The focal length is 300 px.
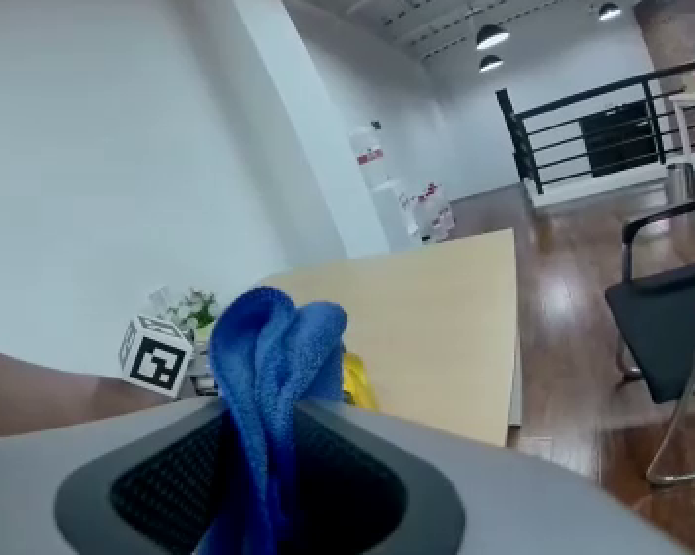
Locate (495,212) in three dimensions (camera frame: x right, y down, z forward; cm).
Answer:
(179.8, -73.7, 351.0)

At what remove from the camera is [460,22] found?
13.860 feet

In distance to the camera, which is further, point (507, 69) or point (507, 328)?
point (507, 69)

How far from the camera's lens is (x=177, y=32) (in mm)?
1022

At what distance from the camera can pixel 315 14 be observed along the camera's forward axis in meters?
2.18

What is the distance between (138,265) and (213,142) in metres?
0.68

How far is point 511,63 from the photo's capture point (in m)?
4.30

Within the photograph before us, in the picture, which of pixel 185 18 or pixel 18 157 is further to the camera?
pixel 185 18

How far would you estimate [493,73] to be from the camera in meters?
4.53

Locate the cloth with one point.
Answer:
[258, 424]

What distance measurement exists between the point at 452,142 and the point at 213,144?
5285mm

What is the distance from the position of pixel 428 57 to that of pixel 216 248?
18.773 ft

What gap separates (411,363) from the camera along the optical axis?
1.687 ft

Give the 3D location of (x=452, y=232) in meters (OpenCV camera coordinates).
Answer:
(1.221, -0.502, 3.460)

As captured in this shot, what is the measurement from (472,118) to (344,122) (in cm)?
392.8

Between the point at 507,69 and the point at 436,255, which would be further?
the point at 507,69

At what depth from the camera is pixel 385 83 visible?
11.030ft

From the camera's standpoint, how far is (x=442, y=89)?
16.296 ft
